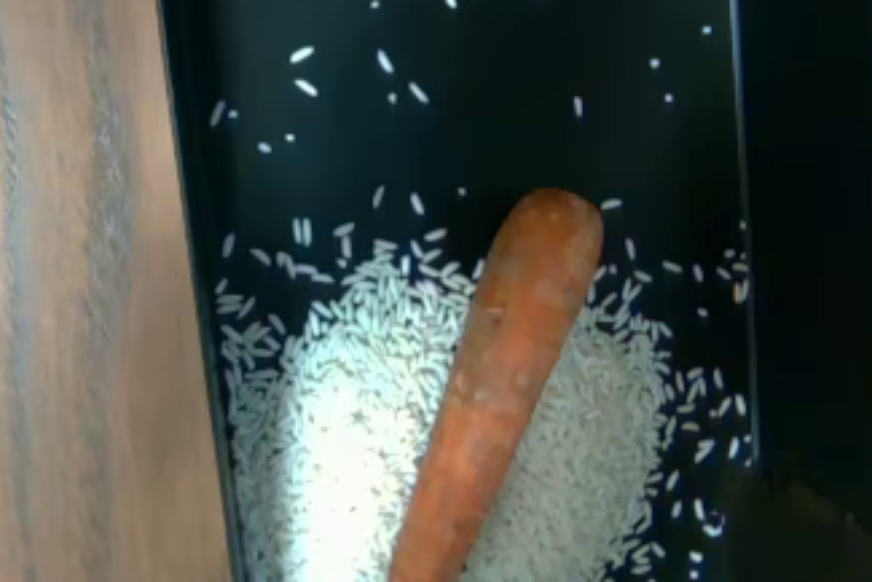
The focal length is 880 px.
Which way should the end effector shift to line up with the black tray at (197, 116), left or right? left
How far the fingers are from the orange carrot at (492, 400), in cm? 14.1
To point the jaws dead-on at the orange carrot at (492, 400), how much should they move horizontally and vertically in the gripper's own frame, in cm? right by 4.9; down by 7.5
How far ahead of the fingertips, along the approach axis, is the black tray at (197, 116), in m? 0.139
